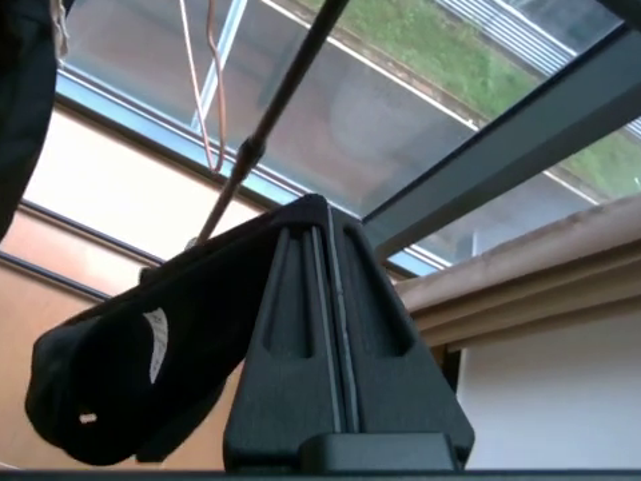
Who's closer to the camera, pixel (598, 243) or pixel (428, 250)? pixel (598, 243)
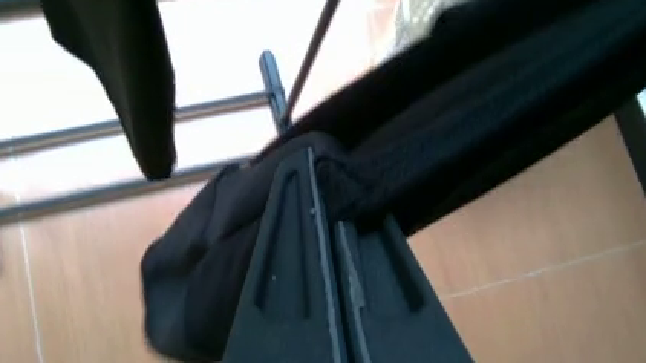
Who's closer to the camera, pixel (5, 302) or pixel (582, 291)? pixel (5, 302)
